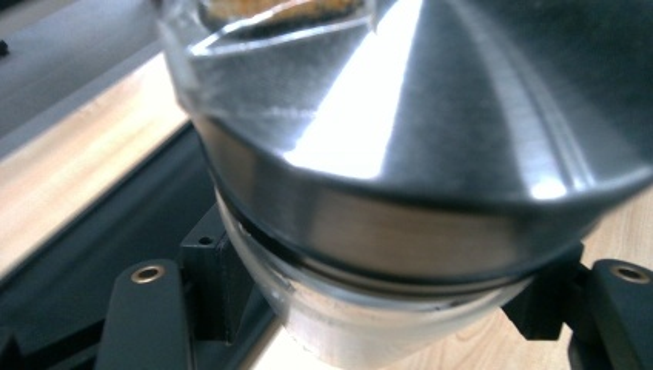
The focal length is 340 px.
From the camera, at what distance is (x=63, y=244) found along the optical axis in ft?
1.012

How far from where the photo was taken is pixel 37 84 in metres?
1.372

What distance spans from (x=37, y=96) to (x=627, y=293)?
5.865 ft

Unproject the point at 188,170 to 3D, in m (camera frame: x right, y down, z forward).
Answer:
(-0.144, -0.016, 0.349)

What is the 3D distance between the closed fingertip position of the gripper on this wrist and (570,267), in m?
0.061

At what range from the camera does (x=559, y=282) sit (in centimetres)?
7.4

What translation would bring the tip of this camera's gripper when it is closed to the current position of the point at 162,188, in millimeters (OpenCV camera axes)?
(-176, -4, 224)

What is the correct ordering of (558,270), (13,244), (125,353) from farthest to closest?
1. (13,244)
2. (558,270)
3. (125,353)

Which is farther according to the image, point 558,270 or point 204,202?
point 204,202

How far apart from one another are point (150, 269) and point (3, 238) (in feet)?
1.224

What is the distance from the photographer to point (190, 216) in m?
0.314

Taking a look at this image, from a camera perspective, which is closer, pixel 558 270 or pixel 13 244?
pixel 558 270

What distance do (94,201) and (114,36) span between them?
1604 millimetres

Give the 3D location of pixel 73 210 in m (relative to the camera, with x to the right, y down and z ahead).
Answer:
(-0.253, 0.025, 0.331)

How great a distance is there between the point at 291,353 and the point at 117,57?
5.414 ft

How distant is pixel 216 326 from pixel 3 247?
0.367 metres

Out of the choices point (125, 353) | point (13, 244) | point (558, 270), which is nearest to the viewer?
point (125, 353)

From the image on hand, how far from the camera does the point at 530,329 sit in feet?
0.249

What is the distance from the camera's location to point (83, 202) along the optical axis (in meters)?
0.336

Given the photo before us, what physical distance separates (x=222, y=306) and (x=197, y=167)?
0.301 meters

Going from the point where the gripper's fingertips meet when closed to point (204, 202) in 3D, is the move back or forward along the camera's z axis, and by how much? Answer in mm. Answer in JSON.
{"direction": "forward", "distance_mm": 208}

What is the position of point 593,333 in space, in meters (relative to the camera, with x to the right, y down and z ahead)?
(0.053, 0.030, 0.066)

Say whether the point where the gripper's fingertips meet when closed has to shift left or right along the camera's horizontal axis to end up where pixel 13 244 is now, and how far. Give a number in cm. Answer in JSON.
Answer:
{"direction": "left", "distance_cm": 30.7}

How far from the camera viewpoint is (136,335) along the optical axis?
0.180 feet

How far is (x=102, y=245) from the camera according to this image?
303 mm

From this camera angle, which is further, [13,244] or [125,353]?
[13,244]

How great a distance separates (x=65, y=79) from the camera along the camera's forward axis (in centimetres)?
138.2
